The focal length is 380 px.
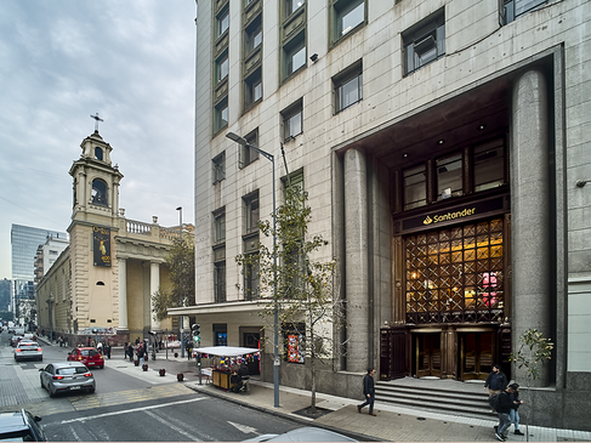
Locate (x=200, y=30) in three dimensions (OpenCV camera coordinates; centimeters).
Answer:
(-769, -1554, 3143)

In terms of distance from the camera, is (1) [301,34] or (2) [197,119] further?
(2) [197,119]

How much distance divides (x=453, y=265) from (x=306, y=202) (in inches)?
302

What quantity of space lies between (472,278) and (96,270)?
4445cm

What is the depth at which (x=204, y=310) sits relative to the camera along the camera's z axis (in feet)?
74.8

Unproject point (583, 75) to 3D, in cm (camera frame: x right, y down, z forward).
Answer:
(869, -440, 1121)

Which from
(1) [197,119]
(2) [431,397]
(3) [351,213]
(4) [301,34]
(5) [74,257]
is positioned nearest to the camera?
(2) [431,397]

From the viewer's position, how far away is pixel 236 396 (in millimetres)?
17174

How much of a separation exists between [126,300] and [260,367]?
3574 centimetres

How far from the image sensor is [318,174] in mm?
19047

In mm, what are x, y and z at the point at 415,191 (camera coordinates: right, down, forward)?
(6022, -1521, 18882)

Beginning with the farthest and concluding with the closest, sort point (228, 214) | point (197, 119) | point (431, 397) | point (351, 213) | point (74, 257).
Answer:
1. point (74, 257)
2. point (197, 119)
3. point (228, 214)
4. point (351, 213)
5. point (431, 397)

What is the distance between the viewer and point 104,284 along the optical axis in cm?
4784

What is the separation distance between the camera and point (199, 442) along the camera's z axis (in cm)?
1109

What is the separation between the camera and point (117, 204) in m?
51.2

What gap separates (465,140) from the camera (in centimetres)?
1679

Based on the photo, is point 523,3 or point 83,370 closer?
point 523,3

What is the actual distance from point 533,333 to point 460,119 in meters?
9.05

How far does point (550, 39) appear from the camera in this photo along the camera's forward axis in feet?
38.9

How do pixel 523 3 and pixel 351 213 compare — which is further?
pixel 351 213

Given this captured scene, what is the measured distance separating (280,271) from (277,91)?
464 inches

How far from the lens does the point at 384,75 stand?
54.4ft

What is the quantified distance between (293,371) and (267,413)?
463cm
